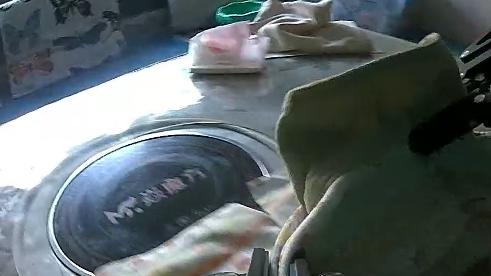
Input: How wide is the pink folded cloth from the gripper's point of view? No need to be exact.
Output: 82 mm
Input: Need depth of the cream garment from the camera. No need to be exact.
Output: 749 mm
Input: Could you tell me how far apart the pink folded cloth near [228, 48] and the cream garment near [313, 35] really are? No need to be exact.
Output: 202 mm
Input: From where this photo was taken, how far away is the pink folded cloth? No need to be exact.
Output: 630 mm
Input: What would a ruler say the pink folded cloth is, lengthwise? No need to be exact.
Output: 132 mm
